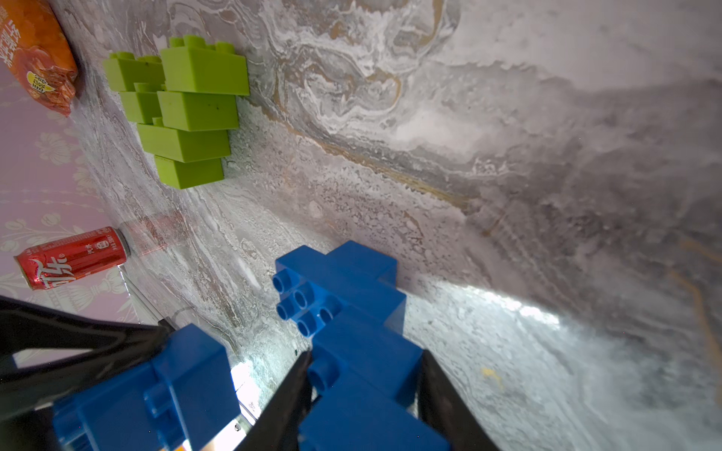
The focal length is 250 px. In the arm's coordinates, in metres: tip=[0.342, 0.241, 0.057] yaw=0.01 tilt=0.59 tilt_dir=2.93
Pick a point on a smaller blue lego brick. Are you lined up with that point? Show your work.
Smaller blue lego brick: pixel (354, 345)
Going straight down, the gripper lands at: (412, 298)
Offset right in the image ≈ 0.001 m
Offset up in the image ≈ 0.014 m (as if seen from straight overhead; perspective puts the point's pixel below the landing spot)
Image right, in the arm's axes = (cos(yaw), sin(yaw)) = (cos(0.01), sin(0.01)) = (1.000, 0.010)
Image up, in the arm's axes = (-sin(yaw), cos(yaw)) = (-0.010, 1.000)
Move = offset right · image right + offset up · image up = 0.001 · (1.000, 0.010) + 0.014 · (-0.010, 1.000) = (0.001, 0.014) m
Goal = tip + move = (0.342, 0.241) + (0.001, 0.014) = (0.343, 0.255) m
Distance to move = √(0.001² + 0.014²) = 0.014 m
Lined up (within 0.02 m)? 0.014 < 0.02, so yes
